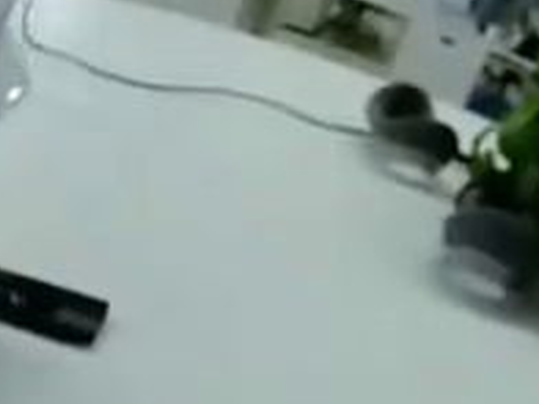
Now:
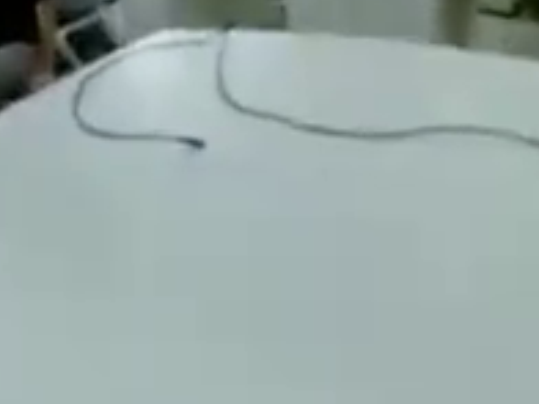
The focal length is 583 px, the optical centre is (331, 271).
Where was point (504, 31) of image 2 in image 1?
[302, 42]
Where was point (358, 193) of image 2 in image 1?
[132, 129]
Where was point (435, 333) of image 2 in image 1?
[184, 244]
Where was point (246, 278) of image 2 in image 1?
[17, 179]
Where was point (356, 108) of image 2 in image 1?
[144, 64]
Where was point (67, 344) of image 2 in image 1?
out of view
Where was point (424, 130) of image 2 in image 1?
[203, 91]
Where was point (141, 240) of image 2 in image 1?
out of view
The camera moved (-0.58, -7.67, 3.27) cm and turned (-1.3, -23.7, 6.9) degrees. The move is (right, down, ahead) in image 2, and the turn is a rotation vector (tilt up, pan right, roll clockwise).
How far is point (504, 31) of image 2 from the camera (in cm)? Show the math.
Match in image 1: (302, 42)
Lens distortion: too large to triangulate
Depth ≈ 329.9 cm
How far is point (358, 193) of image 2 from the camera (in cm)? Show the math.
Match in image 1: (132, 129)
Lens distortion: too large to triangulate
Depth ≈ 60.4 cm
